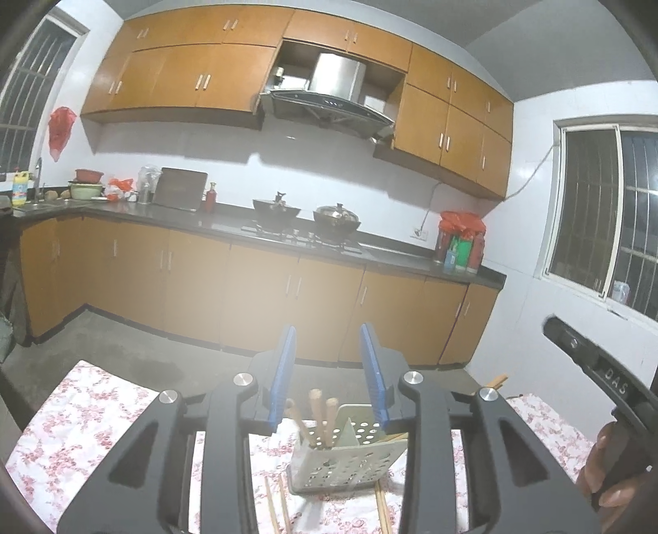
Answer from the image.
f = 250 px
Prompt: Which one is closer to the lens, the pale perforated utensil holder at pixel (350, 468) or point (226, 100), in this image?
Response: It looks like the pale perforated utensil holder at pixel (350, 468) is nearer.

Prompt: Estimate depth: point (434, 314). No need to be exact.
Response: It's about 5 feet away.

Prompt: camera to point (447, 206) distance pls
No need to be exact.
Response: Roughly 7 feet from the viewpoint.

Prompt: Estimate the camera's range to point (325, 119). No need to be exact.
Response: It's about 5 feet away.

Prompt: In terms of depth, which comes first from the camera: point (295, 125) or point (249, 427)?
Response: Going with point (249, 427).

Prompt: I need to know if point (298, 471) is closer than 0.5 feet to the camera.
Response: no

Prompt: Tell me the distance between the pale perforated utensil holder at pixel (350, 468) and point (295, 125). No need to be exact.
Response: Around 6 feet, point to point.

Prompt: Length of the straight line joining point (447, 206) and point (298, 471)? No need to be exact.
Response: Somewhere around 7 feet.

